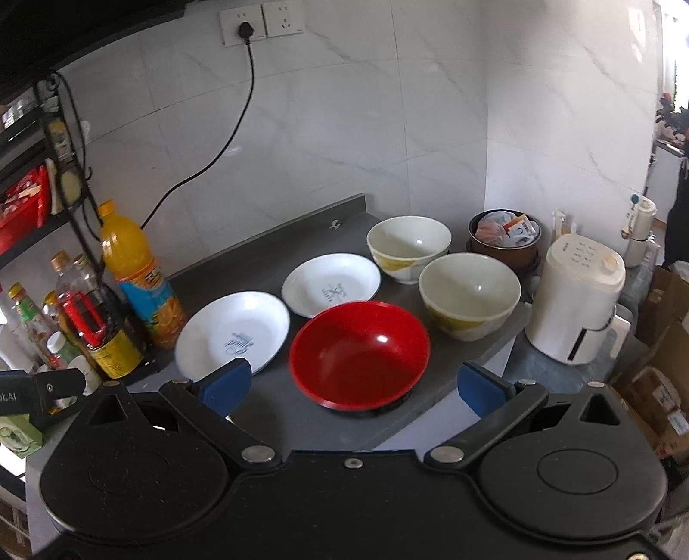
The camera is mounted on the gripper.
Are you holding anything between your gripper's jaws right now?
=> No, nothing is held.
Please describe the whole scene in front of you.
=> My gripper is facing a dark grey counter in the corner of a room with pale marble-look wall tiles. Several dishes are spread out on the counter, with bottles crowded together on the left and a white appliance with a handle on the right. A black cable runs down the wall from a plug, and there are cardboard boxes off to the far right.
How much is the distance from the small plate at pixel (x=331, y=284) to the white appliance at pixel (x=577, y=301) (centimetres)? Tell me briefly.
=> About 51.0 cm apart.
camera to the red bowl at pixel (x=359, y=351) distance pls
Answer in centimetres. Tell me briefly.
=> Looks like 43.0 cm.
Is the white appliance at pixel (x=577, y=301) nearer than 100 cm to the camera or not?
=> yes
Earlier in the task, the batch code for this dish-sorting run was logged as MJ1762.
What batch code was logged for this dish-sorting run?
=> The batch code logged for this run was MJ1762.
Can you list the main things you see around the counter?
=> I see two white plates, a red bowl, two cream-coloured bowls, a dark pot with packets in it, a white appliance, assorted bottles, wall sockets and cardboard boxes.
